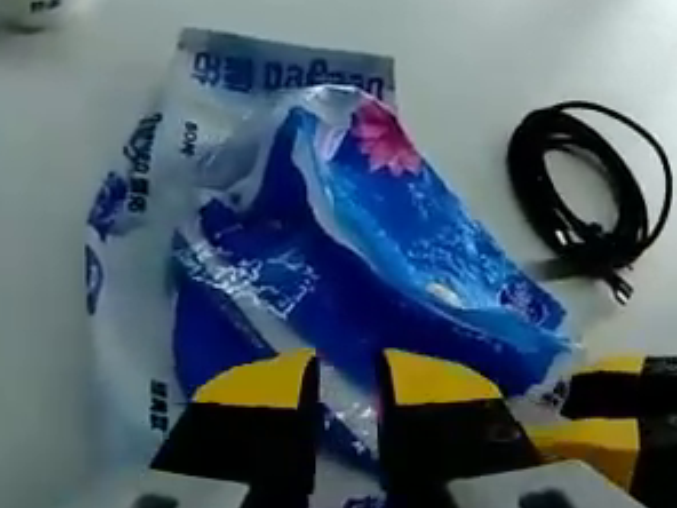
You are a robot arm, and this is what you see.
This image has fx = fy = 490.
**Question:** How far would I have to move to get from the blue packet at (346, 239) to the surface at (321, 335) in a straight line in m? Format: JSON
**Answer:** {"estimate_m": 0.032}

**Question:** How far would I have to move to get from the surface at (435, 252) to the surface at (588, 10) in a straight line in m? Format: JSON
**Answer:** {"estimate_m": 0.379}

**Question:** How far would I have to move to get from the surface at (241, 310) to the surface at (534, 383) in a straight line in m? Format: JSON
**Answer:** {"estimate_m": 0.097}

